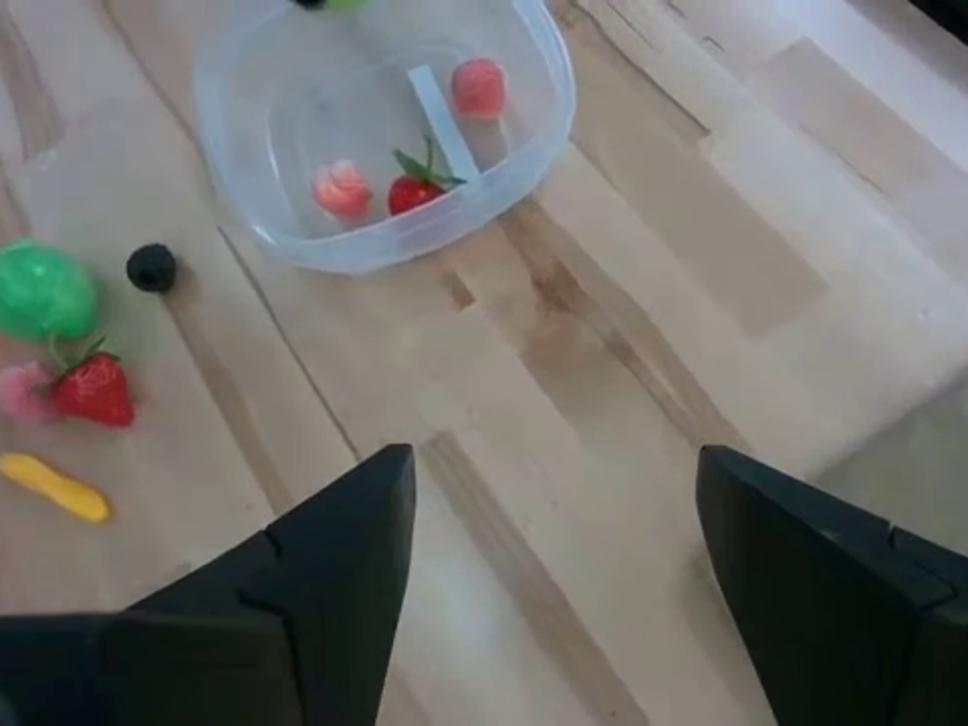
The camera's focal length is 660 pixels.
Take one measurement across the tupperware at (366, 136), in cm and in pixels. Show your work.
True size ≈ 17.7 cm
Opposite edges: (204, 144), (567, 127)
Apparent size = √((567 - 204)² + (144 - 127)²) = 363 px
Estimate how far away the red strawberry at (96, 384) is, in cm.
30.5
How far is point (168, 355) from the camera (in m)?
0.33
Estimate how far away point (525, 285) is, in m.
0.32
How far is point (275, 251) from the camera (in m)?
0.30
